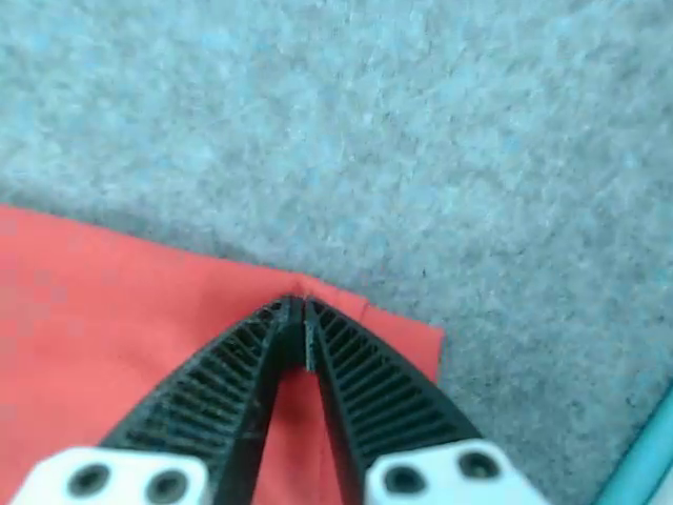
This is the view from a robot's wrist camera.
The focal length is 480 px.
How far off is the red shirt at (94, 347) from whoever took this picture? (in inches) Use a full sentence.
The red shirt at (94, 347) is at a depth of 4.8 inches.
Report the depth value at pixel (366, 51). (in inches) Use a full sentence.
The range from the camera to pixel (366, 51) is 4.5 inches.
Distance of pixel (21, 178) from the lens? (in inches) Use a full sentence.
The z-distance from the camera to pixel (21, 178) is 4.6 inches.
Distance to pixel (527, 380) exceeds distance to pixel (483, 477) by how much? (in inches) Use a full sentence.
The depth gap between pixel (483, 477) and the farther pixel (527, 380) is 2.1 inches.
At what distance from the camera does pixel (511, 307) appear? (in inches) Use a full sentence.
Pixel (511, 307) appears at a camera distance of 5.0 inches.
